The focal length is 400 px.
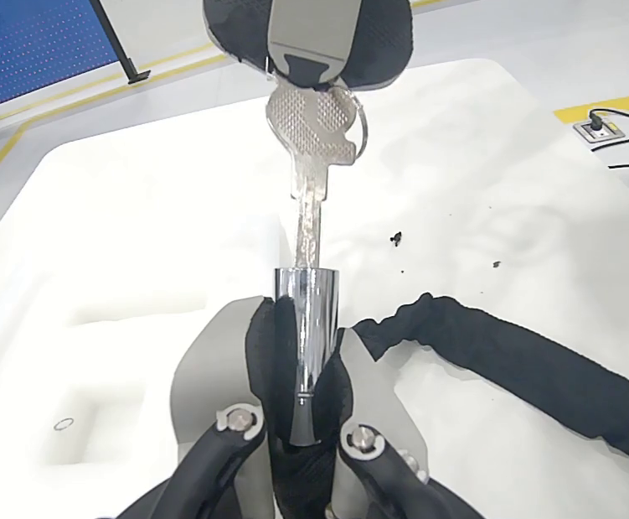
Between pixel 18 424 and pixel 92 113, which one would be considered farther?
pixel 92 113

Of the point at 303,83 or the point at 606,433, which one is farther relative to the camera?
the point at 606,433

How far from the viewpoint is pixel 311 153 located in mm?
118

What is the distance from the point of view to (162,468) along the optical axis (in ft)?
0.560

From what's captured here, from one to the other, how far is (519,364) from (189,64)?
316.1 centimetres

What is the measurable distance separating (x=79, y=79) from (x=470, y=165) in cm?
331.8

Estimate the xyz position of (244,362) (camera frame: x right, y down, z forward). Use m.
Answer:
(-0.016, 0.024, 0.090)

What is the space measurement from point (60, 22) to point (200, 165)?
9.856 ft

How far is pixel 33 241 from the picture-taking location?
404 millimetres

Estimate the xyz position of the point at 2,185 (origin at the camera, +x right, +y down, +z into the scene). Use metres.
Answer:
(-1.688, -0.410, 2.176)

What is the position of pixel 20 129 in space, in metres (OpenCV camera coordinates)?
(-2.013, -0.897, 2.813)

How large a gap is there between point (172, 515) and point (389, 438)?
0.047m

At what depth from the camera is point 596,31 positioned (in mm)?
2043

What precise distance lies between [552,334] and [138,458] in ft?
0.780

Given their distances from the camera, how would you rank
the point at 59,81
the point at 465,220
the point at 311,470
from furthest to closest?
the point at 59,81
the point at 465,220
the point at 311,470

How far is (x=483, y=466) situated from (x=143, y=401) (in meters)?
0.182

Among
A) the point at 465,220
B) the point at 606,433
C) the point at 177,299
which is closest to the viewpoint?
the point at 606,433

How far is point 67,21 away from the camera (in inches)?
105.57

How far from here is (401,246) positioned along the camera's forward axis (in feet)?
1.024

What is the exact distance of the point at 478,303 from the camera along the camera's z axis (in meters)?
0.259

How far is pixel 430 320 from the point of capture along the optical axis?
23.0 centimetres

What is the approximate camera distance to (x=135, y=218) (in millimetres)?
401

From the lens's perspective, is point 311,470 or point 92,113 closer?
point 311,470
